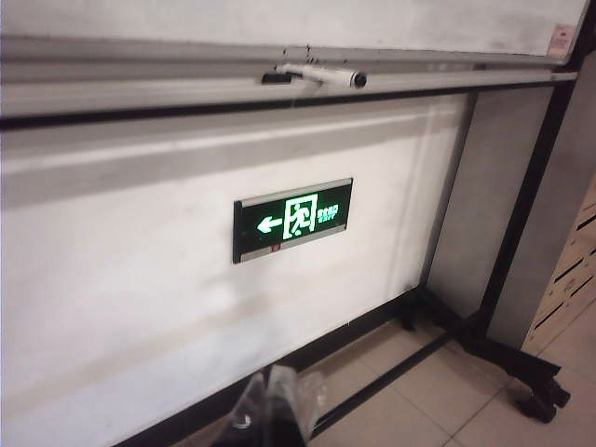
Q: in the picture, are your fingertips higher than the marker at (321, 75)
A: No.
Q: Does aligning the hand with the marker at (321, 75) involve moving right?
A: yes
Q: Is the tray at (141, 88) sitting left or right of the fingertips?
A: Left, judging by the image.
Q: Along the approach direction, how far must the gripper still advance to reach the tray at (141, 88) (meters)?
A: 0.289 m forward.
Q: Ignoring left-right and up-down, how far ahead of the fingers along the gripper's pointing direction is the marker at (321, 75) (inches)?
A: Around 16.0 in to go.
